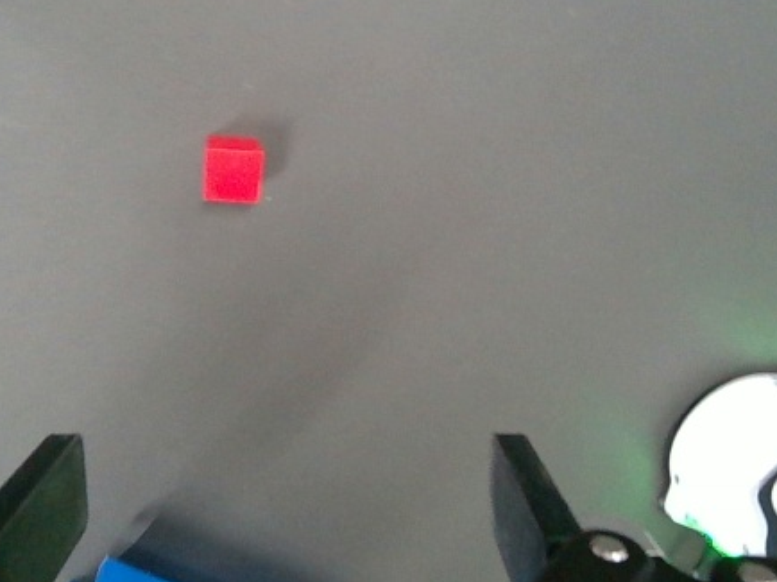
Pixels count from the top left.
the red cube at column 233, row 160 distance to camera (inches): 17.7
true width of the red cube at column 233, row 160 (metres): 0.037
